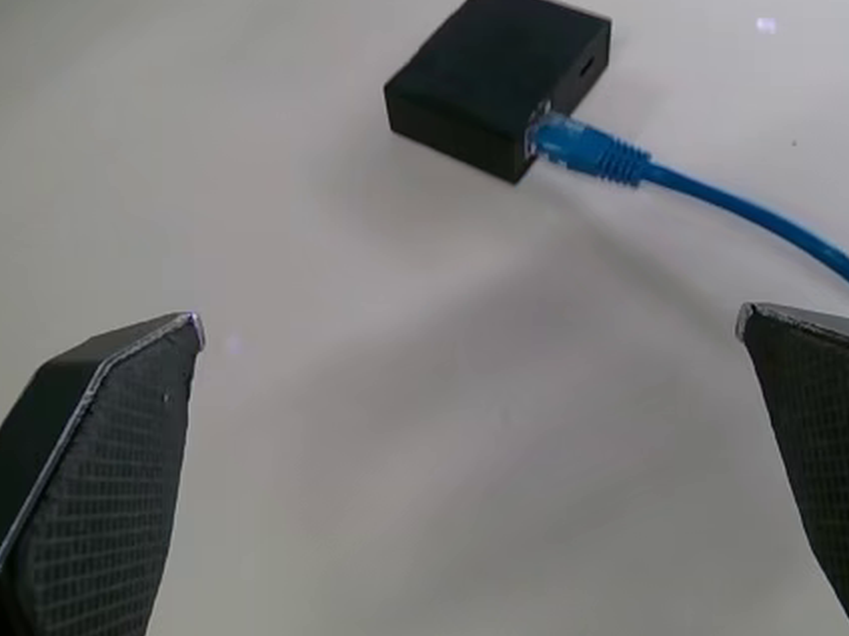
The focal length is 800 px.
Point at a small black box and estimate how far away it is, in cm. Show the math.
Pixel: (519, 55)
Endpoints: (440, 148), (553, 3)
Apparent span = √((553 - 440)² + (148 - 3)²) = 184 px
Actual span ≈ 5.5 cm
Depth = focal length × actual span / apparent span = 800 × 5.5 / 184 = 23.9 cm
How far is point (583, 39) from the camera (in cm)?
22.2
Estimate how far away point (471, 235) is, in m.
0.215
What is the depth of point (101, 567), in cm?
6.9
